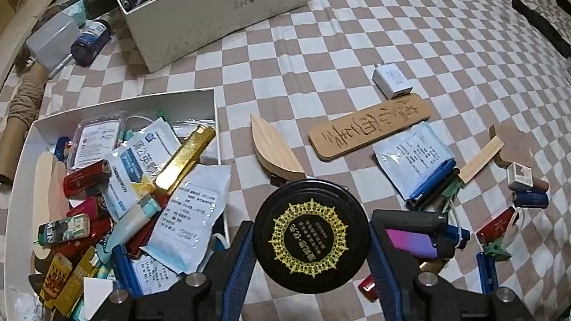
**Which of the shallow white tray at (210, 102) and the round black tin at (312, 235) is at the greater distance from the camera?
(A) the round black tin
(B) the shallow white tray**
(B) the shallow white tray

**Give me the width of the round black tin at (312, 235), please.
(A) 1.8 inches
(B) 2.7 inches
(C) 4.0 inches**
(A) 1.8 inches

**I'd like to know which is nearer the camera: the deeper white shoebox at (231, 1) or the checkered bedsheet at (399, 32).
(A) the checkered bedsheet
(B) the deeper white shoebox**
(B) the deeper white shoebox

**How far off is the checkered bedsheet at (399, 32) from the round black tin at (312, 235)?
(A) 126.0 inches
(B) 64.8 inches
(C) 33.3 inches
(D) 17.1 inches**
(D) 17.1 inches

